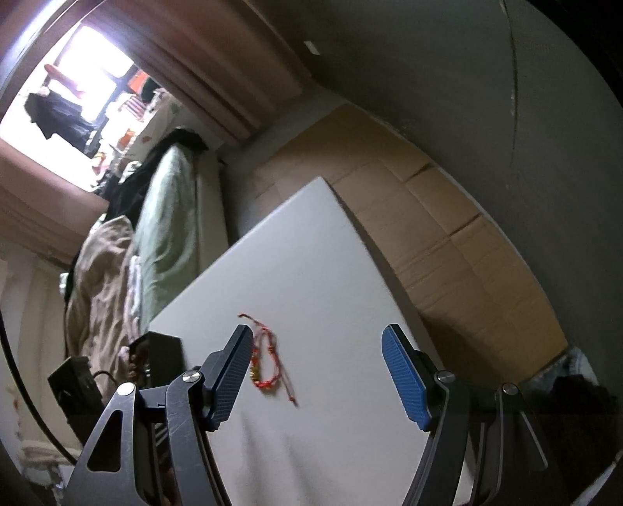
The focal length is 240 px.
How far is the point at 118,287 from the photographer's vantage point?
495 mm

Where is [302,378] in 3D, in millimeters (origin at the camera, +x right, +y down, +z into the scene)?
(-11, 99, 200)

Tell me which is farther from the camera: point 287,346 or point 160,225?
point 160,225

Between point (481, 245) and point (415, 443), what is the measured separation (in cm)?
57.7

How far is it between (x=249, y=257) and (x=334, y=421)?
0.687 ft

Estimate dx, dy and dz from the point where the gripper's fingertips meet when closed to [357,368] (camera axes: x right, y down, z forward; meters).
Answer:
(0.032, 0.043, 0.048)

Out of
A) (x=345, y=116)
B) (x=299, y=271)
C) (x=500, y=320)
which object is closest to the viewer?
(x=299, y=271)

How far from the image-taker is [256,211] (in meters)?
1.06

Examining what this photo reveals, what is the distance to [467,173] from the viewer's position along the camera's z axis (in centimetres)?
51.9

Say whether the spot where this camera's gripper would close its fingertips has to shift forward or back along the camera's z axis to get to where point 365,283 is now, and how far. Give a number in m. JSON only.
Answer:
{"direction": "forward", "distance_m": 0.069}

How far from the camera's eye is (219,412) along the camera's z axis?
66 mm

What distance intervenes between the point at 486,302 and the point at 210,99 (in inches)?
61.05

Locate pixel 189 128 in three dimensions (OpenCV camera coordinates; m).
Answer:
(-0.787, -0.877, 1.172)

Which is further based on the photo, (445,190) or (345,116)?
(345,116)

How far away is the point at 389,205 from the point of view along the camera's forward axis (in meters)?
0.71

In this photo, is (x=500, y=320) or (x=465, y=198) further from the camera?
(x=465, y=198)

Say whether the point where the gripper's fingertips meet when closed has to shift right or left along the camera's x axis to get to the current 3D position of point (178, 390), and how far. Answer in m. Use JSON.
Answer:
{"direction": "left", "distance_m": 0.047}

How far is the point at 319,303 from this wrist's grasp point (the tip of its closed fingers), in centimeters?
8.8

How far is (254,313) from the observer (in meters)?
0.26

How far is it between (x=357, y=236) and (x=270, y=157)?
1.14m

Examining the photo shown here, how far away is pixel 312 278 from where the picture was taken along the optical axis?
0.23 meters

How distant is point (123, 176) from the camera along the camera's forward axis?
101.0 cm

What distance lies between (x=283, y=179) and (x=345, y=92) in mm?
557

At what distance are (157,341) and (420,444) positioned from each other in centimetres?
33.9

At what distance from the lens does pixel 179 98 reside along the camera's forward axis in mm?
931

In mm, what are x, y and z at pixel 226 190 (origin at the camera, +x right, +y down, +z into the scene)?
(-516, -447, 1276)

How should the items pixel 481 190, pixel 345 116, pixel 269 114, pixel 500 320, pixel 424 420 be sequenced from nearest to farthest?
pixel 424 420, pixel 500 320, pixel 481 190, pixel 345 116, pixel 269 114
